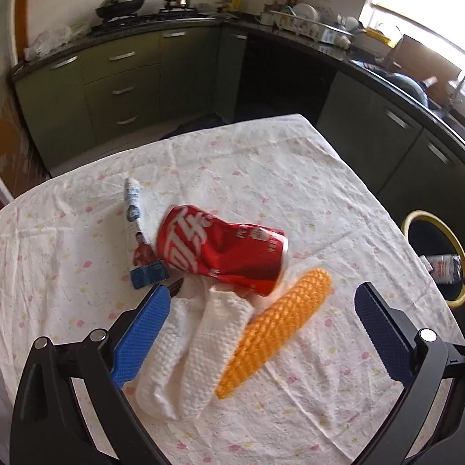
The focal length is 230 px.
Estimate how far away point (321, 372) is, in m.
0.190
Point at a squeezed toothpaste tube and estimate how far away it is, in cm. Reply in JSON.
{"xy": [147, 270], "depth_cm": 20.6}
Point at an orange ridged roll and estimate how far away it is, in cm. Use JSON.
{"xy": [264, 336], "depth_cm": 15.0}
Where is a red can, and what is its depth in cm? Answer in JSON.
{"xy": [243, 254], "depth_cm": 18.3}
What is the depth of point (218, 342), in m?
0.131
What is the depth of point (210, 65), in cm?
123.6
